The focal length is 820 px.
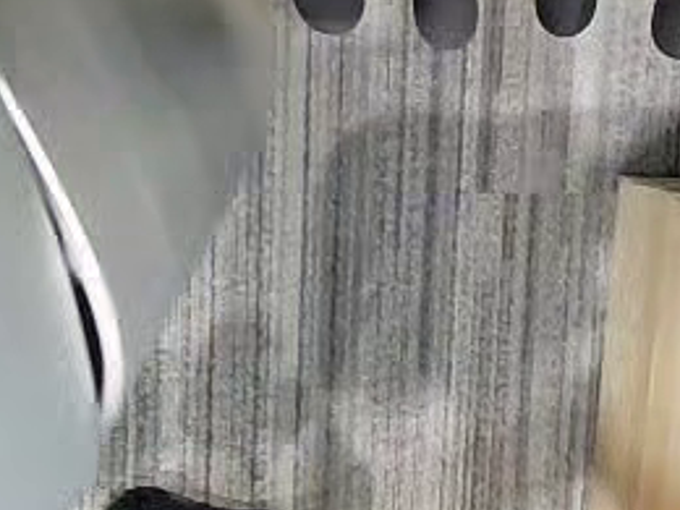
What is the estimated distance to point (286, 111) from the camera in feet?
1.846

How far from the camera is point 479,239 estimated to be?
58.8 centimetres

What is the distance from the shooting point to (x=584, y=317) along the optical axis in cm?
60.6

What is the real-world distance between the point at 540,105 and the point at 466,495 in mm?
302

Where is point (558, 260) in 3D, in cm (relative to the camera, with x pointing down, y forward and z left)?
(0.5, 59.4, -16.2)

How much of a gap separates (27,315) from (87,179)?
2.6cm

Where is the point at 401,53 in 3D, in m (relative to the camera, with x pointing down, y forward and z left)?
(-0.139, 0.556, -0.042)

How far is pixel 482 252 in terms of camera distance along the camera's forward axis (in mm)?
590

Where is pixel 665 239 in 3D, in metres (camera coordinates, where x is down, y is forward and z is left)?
(-0.009, 0.504, -0.211)

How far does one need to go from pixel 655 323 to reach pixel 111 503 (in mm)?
393

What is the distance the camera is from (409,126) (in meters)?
0.568

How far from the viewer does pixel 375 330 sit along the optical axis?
601 millimetres

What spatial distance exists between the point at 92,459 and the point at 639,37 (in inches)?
20.22

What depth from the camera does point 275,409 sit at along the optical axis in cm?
61.1

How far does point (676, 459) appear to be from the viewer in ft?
1.587

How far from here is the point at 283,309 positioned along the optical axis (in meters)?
0.595

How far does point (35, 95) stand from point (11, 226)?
0.023 m

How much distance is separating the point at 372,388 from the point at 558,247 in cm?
17.1
